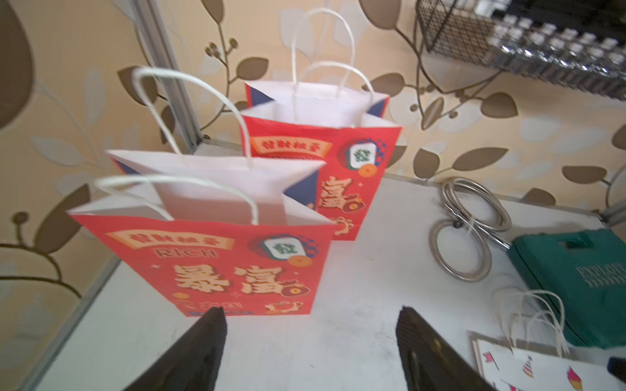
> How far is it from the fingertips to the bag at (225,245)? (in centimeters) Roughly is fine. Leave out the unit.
14
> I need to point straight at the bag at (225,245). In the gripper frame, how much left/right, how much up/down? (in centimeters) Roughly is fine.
left 8 and down 4
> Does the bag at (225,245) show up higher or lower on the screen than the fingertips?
higher
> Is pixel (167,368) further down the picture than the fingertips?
yes
